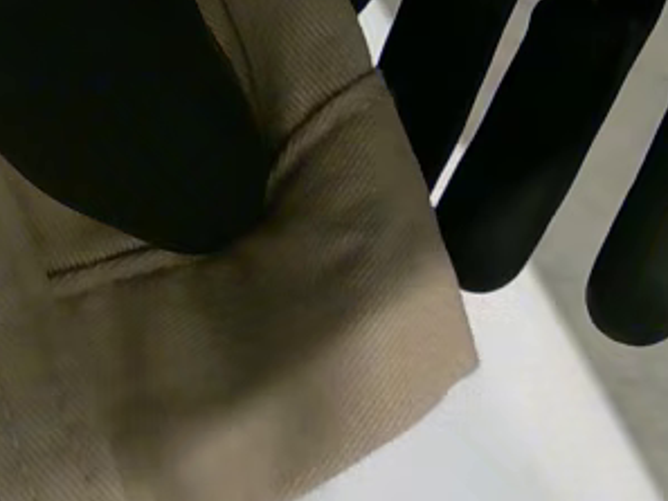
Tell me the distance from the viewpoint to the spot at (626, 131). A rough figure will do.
23 inches

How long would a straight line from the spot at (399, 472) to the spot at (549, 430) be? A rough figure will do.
7 inches

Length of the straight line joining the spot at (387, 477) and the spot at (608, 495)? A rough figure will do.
9 inches

